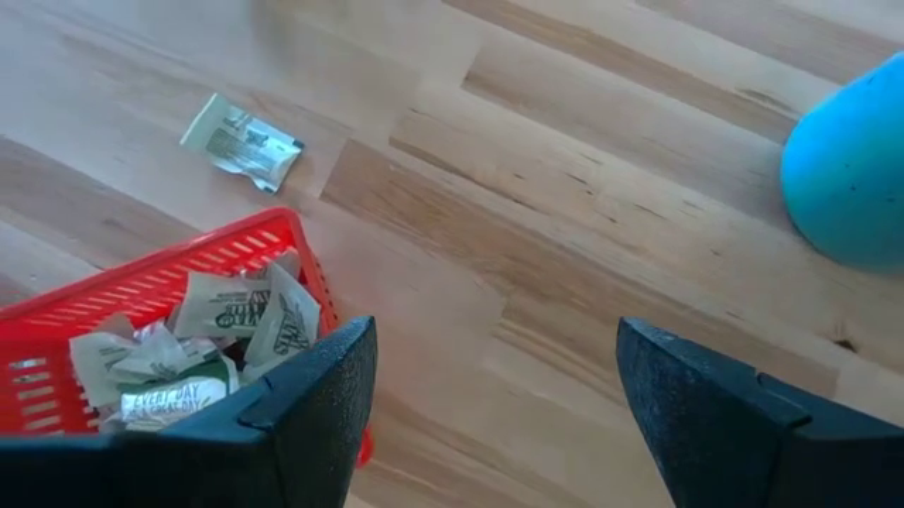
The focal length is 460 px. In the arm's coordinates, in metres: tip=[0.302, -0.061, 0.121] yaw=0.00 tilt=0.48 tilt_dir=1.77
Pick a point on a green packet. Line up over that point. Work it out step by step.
Green packet: at (158, 402)
Going straight down, the gripper lands at: (506, 319)
Gap right in the image ≈ -0.151 m
Gap up in the image ≈ -0.036 m
Image right, in the arm's axes = (cos(yaw), sin(yaw)) = (cos(0.00), sin(0.00)) = (1.000, 0.000)
Image up, in the arm's axes = (-sin(yaw), cos(yaw)) = (0.000, 1.000)
Move = gap right × image right + gap up × image up = -0.151 × (1.000, 0.000) + (-0.036) × (0.000, 1.000) = (-0.151, -0.036) m
New position = tip + move = (0.302, -0.061) + (-0.151, -0.036) = (0.151, -0.097) m
Distance to move = √((-0.151)² + (-0.036)²) = 0.155 m
Lined up before the move (within 0.02 m)? 0.155 ≥ 0.02, so no
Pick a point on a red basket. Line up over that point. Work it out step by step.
Red basket: at (139, 289)
Going straight down, the gripper lands at: (506, 319)
Gap right in the image ≈ -0.172 m
Gap up in the image ≈ 0.014 m
Image right, in the arm's axes = (cos(yaw), sin(yaw)) = (cos(0.00), sin(0.00)) = (1.000, 0.000)
Image up, in the arm's axes = (-sin(yaw), cos(yaw)) = (0.000, 1.000)
Move = gap right × image right + gap up × image up = -0.172 × (1.000, 0.000) + 0.014 × (0.000, 1.000) = (-0.172, 0.014) m
New position = tip + move = (0.302, -0.061) + (-0.172, 0.014) = (0.130, -0.047) m
Distance to move = √((-0.172)² + 0.014²) = 0.173 m
Lined up before the move (within 0.02 m)? 0.173 ≥ 0.02, so no
